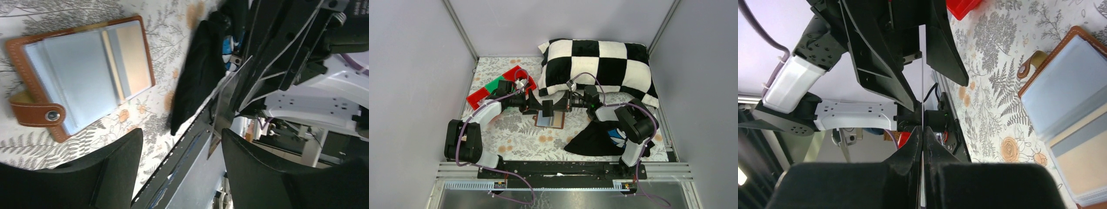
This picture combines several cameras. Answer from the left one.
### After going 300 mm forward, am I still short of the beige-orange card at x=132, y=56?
nope

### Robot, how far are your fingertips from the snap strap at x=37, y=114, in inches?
4.9 in

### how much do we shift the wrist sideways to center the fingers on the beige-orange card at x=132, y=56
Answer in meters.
0.067 m to the left

